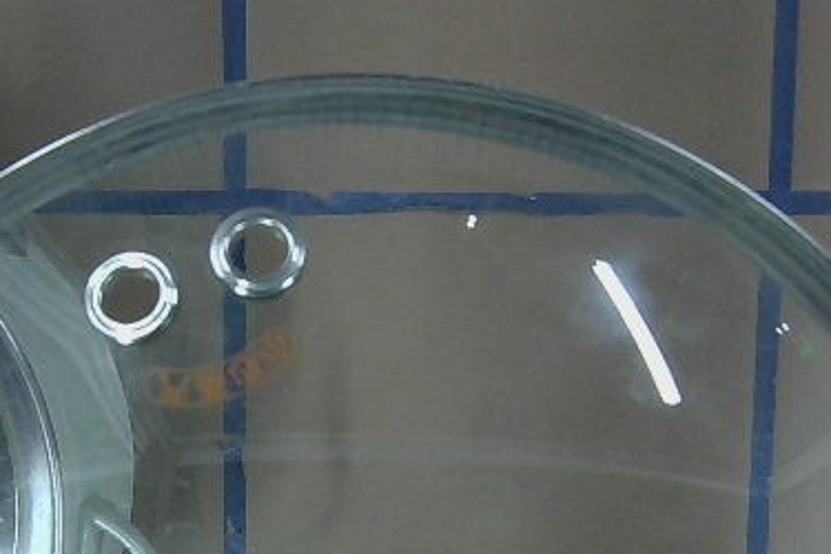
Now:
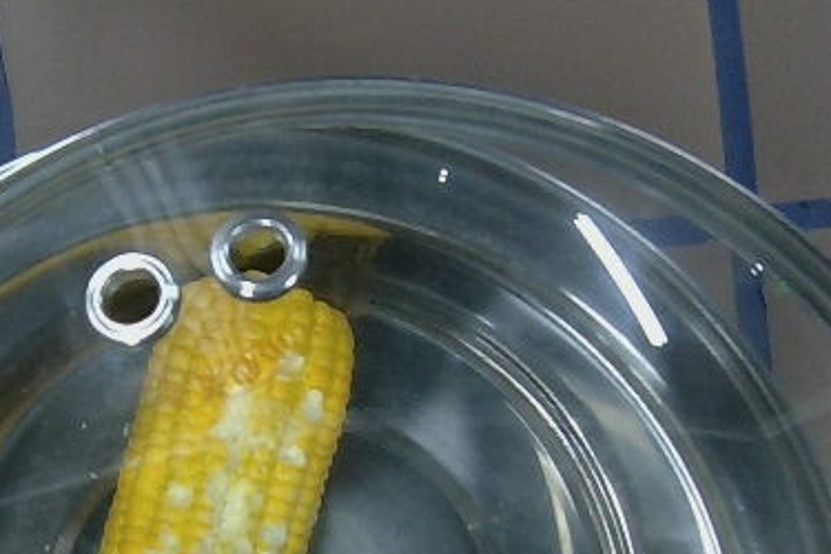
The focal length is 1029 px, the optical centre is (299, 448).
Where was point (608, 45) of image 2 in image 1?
[143, 54]
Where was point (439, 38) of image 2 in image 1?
[15, 35]
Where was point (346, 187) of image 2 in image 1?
out of view
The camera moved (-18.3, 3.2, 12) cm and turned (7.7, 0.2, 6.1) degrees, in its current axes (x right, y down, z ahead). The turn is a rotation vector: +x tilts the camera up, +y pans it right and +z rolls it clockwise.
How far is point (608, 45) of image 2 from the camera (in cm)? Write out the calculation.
Match in image 1: (143, 54)
Lens distortion: small
Without the rotation = (143, 54) rotated by (-7.7, -0.2, -6.1) degrees = (113, 223)
Parallax in x = 113 - 608 = -495 px
Pixels from centre = 113 - 299 = -186 px
Depth = (focal length * move right - pixels from centre * move ahead) / parallax = (1029 * (-18.3) - (-186) * 12) / (-495) = (-18830.7 - (-2232)) / (-495) = -16598.7 / (-495) = 33.5 cm
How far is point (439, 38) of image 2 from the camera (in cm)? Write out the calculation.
Match in image 1: (15, 35)
Lens distortion: small
Without the rotation = (15, 35) rotated by (-7.7, -0.2, -6.1) degrees = (-11, 218)
Parallax in x = -11 - 439 = -450 px
Pixels from centre = -11 - 299 = -310 px
Depth = (focal length * move right - pixels from centre * move ahead) / parallax = (1029 * (-18.3) - (-310) * 12) / (-450) = (-18830.7 - (-3720)) / (-450) = -15110.7 / (-450) = 33.6 cm
